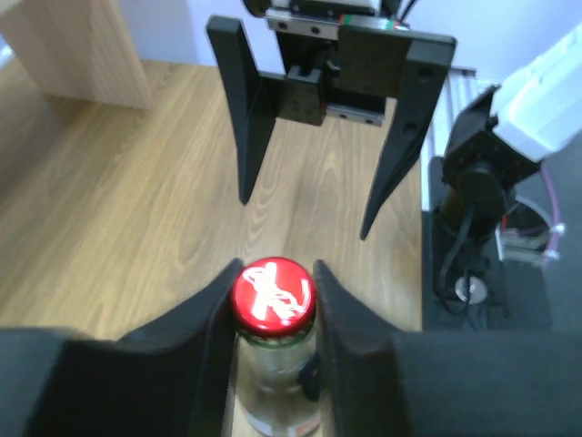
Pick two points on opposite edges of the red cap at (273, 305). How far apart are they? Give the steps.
True size ≈ 2.6 cm
Endpoints: (273, 258), (273, 336)
Size in the image = 336 - 258 = 78 px
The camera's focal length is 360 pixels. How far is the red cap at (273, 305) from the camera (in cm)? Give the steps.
Depth = focal length × true size / size in the image = 360 × 2.6 / 78 = 12.0 cm
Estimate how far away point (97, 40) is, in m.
0.457
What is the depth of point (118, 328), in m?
0.349
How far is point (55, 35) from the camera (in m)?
0.465
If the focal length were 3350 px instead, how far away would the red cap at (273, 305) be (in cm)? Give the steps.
Depth = focal length × true size / size in the image = 3350 × 2.6 / 78 = 111.7 cm
